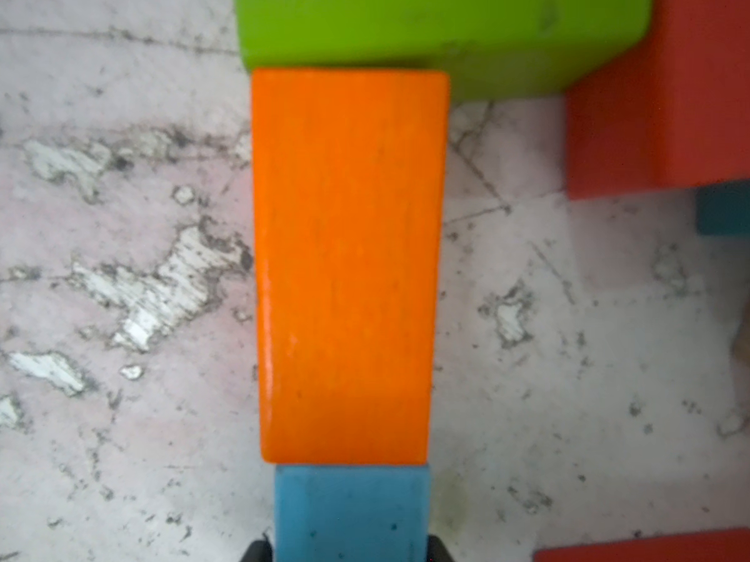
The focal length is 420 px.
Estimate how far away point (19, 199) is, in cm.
9.2
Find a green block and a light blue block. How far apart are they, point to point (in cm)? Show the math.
Green block: at (517, 24), depth ≈ 6.1 cm
Light blue block: at (351, 513), depth ≈ 7.6 cm
Offset across the image ≈ 7.6 cm
Depth offset = 7.6 - 6.1 = 1.5 cm
Straight-line distance = √(offset across the image² + depth offset²) = √(7.6² + 1.5²) = 7.7 cm
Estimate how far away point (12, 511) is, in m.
0.11
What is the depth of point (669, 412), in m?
0.10
